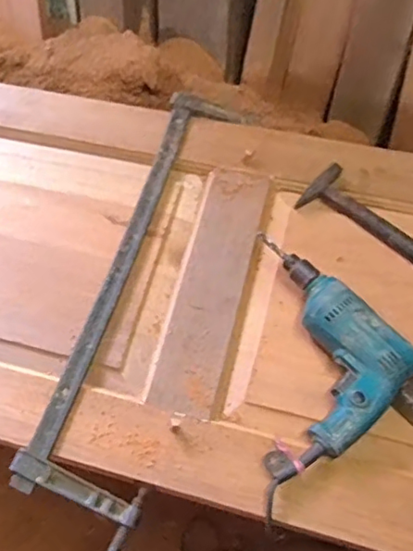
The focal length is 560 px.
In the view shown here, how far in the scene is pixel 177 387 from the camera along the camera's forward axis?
2.346 feet

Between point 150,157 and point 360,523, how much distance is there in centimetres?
61.1

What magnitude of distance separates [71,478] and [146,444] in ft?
0.33

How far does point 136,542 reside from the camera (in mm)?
1314

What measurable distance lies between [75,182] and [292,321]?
1.326ft

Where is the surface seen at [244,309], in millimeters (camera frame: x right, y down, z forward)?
(49, 52, 802)

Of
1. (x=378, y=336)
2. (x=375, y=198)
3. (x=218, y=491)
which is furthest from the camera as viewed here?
(x=375, y=198)

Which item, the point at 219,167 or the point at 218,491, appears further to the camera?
the point at 219,167

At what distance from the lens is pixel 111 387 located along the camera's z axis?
0.72 m

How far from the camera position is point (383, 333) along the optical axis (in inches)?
28.65

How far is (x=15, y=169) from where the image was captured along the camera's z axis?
90.7 cm

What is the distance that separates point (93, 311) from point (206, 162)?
32.2 cm

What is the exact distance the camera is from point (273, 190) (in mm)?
908

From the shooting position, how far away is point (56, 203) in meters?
0.88

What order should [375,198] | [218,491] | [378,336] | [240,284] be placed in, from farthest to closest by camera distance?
[375,198] → [240,284] → [378,336] → [218,491]

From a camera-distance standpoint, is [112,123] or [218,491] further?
[112,123]

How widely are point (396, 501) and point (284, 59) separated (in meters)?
1.02

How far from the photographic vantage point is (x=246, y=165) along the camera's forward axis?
925mm

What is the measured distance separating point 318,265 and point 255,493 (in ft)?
1.12

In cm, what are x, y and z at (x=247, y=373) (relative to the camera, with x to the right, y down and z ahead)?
(5.2, 13.3, 74.3)

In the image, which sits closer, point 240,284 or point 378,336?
point 378,336

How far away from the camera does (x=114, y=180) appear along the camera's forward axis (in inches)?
35.64

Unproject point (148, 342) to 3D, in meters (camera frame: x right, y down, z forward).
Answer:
(-0.082, 0.095, 0.768)
